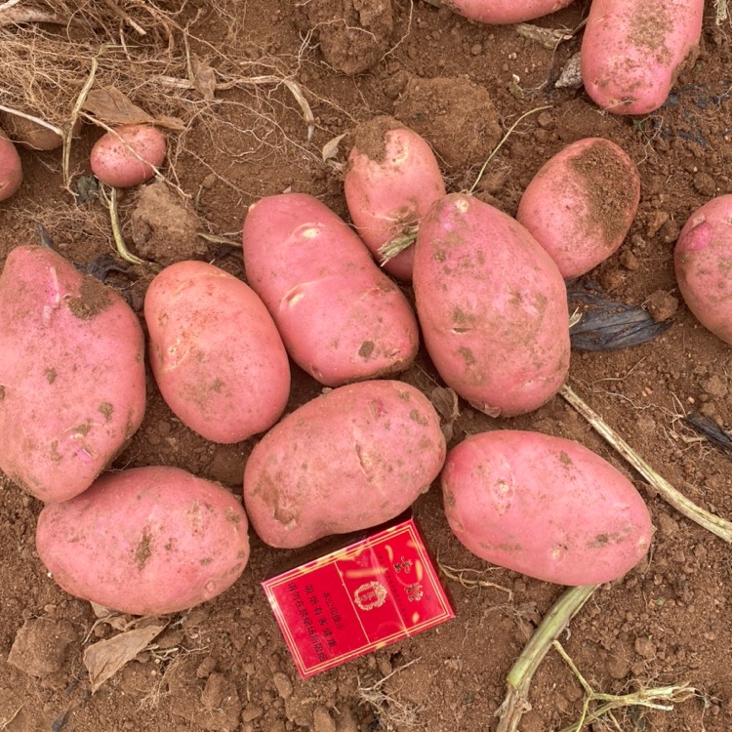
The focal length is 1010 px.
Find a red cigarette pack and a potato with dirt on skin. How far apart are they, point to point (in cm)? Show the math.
Red cigarette pack: pixel (357, 598), depth ≈ 53.4 cm
Potato with dirt on skin: pixel (489, 306), depth ≈ 51.4 cm
Offset across the image ≈ 16.8 cm
Depth offset = 53.4 - 51.4 = 2.0 cm
Distance = √(offset across the image² + depth offset²) = √(16.8² + 2.0²) = 16.9 cm
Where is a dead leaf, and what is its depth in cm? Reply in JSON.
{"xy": [123, 109], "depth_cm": 58.0}
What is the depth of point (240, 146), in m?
0.60
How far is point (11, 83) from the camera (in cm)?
57.2
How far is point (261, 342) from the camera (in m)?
0.52
